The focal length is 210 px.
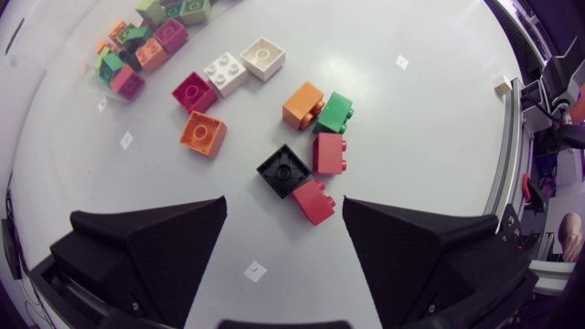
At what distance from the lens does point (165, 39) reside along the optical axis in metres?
0.177

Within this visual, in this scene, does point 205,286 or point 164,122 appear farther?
point 164,122

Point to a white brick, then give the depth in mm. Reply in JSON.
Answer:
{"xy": [226, 73], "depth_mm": 182}

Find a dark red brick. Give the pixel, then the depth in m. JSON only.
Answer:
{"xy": [194, 91], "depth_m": 0.184}

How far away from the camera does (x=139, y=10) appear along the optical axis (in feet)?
0.388

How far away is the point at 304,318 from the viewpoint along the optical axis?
0.157 m

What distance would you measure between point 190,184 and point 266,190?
0.240ft

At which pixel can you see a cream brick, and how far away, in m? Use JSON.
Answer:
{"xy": [262, 57], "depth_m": 0.190}

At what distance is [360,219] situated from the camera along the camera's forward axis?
8.3 centimetres

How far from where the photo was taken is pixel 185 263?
6.5 centimetres

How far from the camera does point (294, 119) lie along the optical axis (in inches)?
6.61

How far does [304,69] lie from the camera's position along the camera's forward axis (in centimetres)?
20.4

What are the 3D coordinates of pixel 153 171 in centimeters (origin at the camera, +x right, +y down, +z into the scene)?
(-13.5, 2.3, 18.3)

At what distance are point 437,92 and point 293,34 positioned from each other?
0.634ft

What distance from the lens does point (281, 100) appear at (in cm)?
19.7

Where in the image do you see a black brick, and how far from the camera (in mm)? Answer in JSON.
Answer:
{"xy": [284, 171], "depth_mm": 166}

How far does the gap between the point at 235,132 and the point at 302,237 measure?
115 mm

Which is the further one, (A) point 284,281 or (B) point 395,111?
(B) point 395,111

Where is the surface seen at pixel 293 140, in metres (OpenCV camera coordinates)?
(0.009, -0.008, 0.190)

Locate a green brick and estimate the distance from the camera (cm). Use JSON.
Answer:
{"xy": [335, 112], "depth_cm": 16.2}

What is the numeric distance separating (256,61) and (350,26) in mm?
133

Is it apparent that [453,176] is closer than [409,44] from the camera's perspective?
Yes
